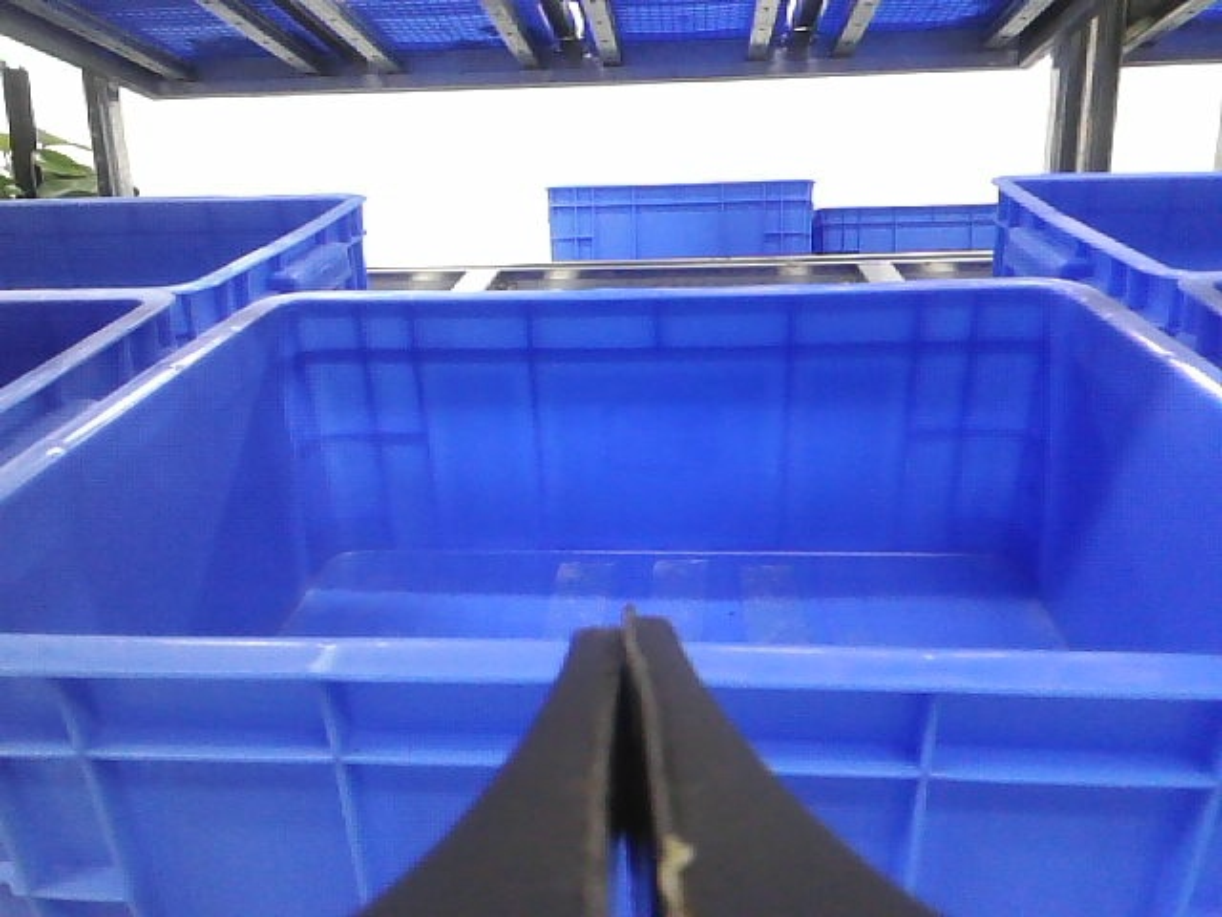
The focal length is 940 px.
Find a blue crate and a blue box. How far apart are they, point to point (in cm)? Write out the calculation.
Blue crate: at (739, 218), depth ≈ 153.0 cm
Blue box: at (957, 228), depth ≈ 182.7 cm
Difference in the image plane ≈ 46.4 cm
Depth difference = 182.7 − 153.0 = 29.7 cm
Straight-line distance = √(difference in the image plane² + depth difference²) = √(46.4² + 29.7²) = 55.1 cm
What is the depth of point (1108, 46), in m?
1.751
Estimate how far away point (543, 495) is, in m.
0.547
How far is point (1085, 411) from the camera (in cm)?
44.5
